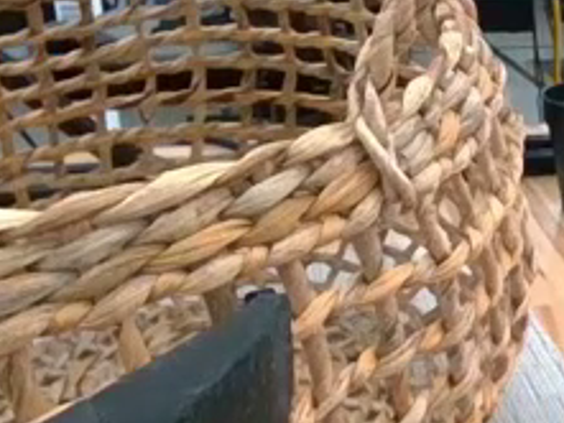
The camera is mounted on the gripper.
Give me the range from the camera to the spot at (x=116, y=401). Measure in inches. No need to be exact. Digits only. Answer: 3
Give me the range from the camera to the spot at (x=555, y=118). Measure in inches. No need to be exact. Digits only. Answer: 25
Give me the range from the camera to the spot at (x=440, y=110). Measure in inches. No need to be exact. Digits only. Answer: 9
